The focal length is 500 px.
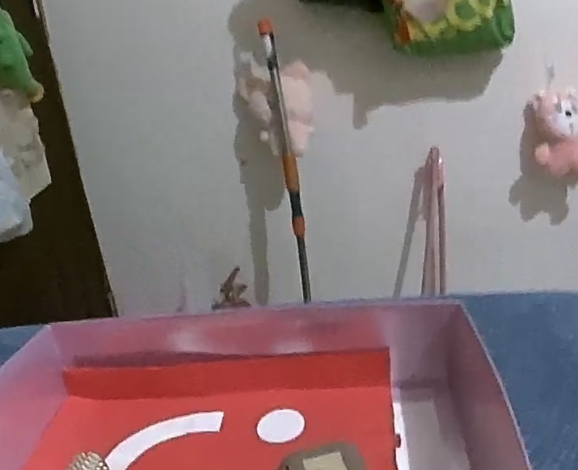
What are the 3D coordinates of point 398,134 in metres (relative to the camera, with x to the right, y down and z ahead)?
(0.303, -0.281, 1.326)

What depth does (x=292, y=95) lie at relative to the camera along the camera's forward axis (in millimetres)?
1254

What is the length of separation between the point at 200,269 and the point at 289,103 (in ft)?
2.055

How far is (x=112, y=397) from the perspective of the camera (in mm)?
356

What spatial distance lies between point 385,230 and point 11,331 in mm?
1099

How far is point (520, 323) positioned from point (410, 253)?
1006 mm

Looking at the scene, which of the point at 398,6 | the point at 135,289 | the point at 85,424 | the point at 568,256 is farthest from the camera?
the point at 135,289

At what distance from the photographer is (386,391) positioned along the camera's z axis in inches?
12.99

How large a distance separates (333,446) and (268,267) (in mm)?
1265

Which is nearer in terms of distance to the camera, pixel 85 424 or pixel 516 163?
pixel 85 424

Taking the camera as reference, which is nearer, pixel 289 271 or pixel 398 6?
pixel 398 6

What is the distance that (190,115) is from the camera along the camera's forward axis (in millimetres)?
1405

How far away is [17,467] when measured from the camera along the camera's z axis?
0.280 metres

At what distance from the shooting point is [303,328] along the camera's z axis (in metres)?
0.339

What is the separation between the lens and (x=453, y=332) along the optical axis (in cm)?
32.2

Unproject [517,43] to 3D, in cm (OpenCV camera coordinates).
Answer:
(63.2, -54.4, 117.8)

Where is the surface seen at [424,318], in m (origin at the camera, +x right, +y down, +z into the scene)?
(0.094, 0.052, 0.328)

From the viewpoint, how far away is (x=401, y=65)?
49.75 inches

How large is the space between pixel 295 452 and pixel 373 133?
1171 millimetres

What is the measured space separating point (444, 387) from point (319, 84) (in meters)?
1.111

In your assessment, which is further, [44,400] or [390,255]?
[390,255]

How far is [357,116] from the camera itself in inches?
52.40

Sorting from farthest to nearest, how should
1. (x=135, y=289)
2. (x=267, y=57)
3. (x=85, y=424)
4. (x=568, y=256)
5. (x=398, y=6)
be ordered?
(x=135, y=289)
(x=568, y=256)
(x=267, y=57)
(x=398, y=6)
(x=85, y=424)
